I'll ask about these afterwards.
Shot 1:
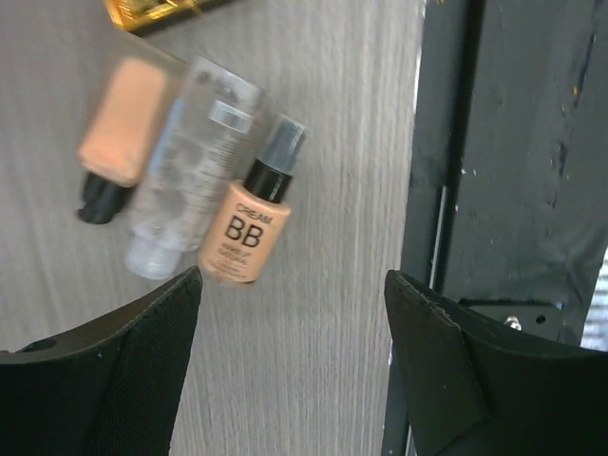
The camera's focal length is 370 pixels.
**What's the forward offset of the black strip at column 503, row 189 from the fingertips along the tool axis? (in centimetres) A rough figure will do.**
8 cm.

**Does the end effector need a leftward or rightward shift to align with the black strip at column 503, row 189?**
Right.

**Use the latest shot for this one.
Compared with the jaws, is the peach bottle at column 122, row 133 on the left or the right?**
Left.

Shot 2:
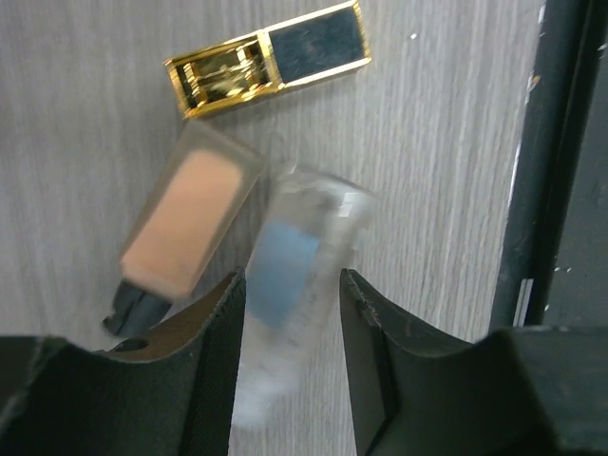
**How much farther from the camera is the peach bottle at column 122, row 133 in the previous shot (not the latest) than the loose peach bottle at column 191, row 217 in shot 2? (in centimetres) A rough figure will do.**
4 cm.

